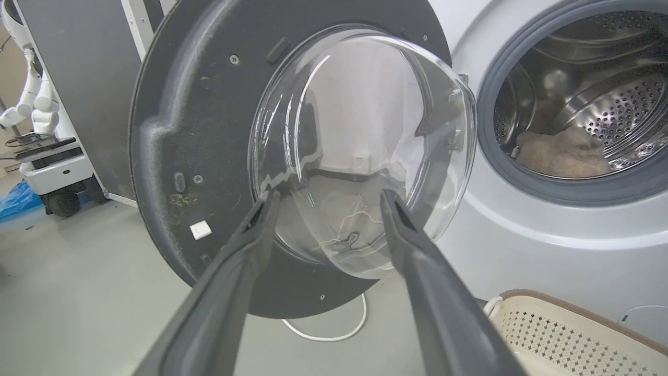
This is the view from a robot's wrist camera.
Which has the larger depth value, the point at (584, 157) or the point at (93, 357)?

point at (93, 357)

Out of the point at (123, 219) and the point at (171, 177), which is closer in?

point at (171, 177)

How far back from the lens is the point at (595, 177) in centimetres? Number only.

47.3

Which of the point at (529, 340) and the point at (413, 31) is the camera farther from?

point at (529, 340)

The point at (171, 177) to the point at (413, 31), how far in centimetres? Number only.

32.9

